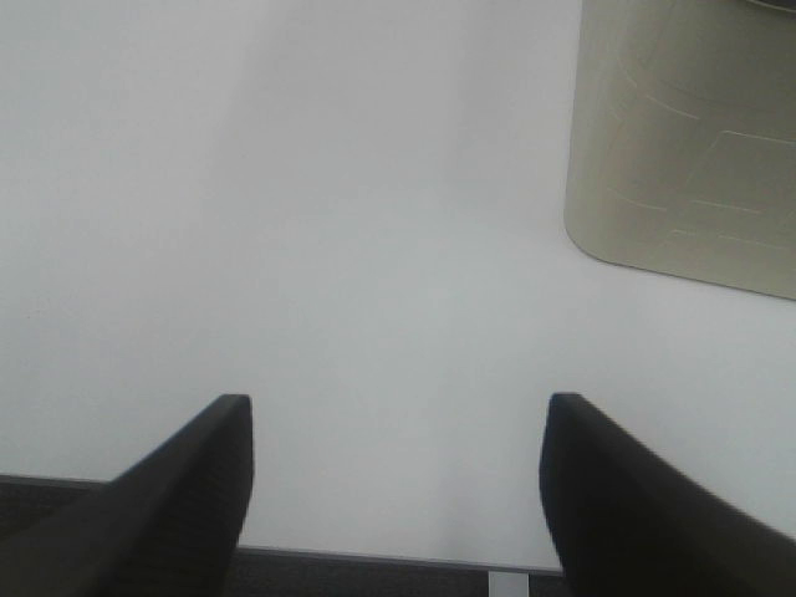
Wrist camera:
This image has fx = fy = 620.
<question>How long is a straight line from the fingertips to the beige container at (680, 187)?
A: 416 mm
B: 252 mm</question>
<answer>B: 252 mm</answer>
